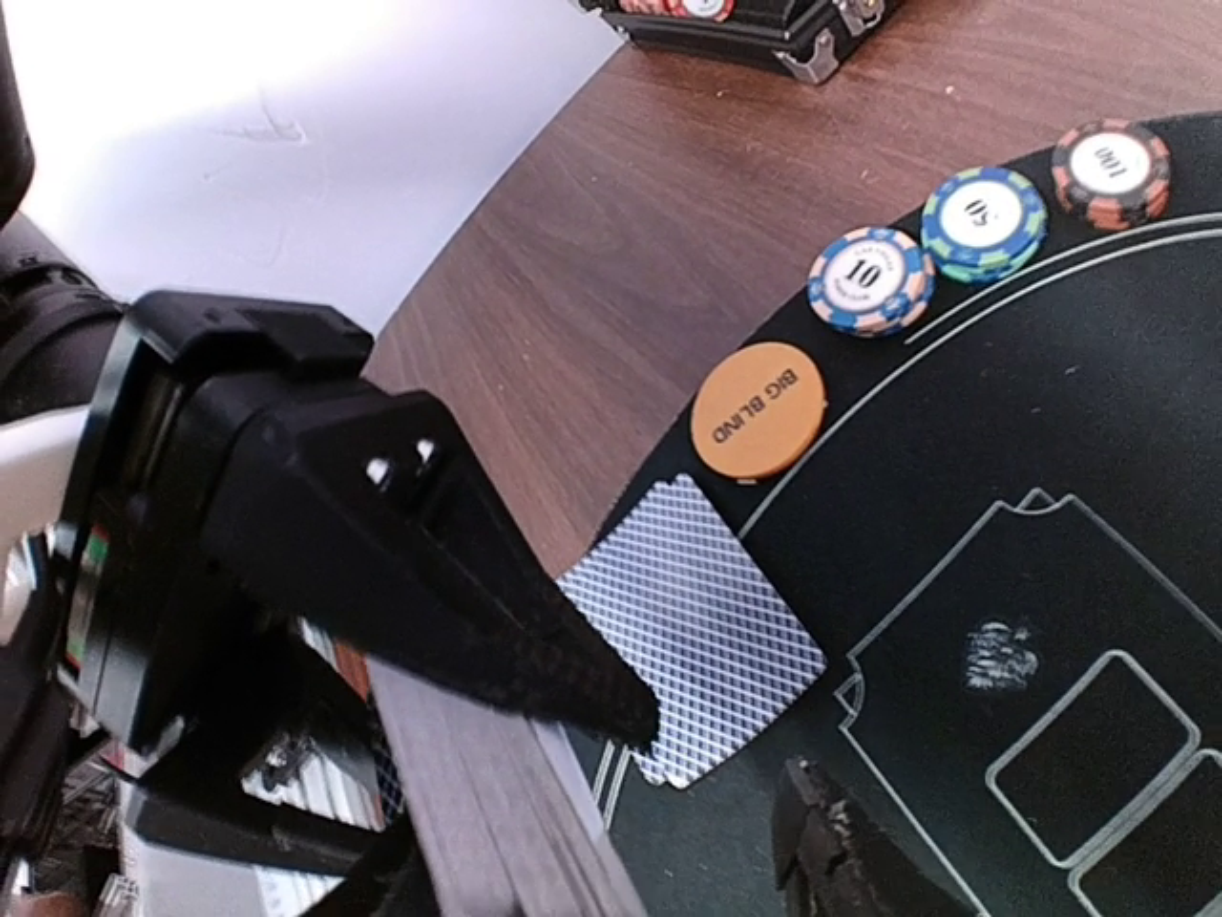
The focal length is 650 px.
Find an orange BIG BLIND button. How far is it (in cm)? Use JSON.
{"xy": [760, 407], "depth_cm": 20.9}
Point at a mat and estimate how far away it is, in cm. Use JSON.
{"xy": [1070, 478], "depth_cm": 14.1}
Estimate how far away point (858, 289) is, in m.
0.19
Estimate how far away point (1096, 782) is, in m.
0.11
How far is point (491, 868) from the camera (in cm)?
6.5
